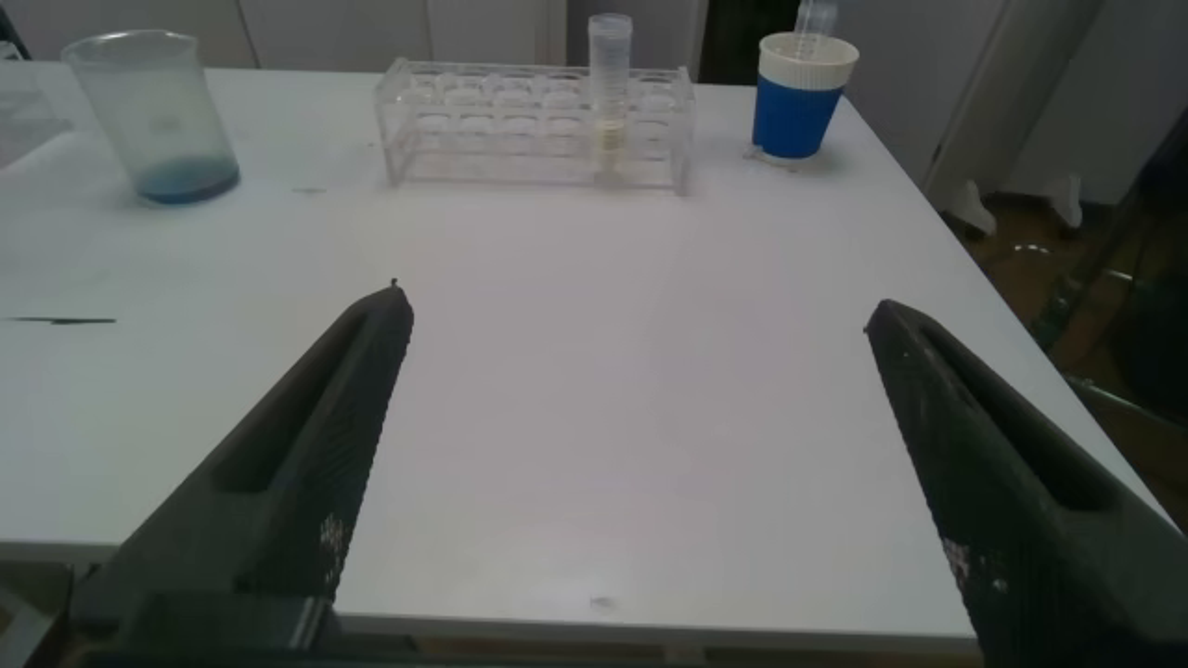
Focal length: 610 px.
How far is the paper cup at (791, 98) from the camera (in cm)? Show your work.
Physical span ≈ 6.2 cm
Endpoints: (757, 96), (835, 102)
Span in the image = √((835 - 757)² + (102 - 96)²) = 78 px
Distance from the camera = focal length × physical span / span in the image = 610 × 6.2 / 78 = 48.5 cm
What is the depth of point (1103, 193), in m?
1.76
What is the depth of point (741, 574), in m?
0.25
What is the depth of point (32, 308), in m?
0.36
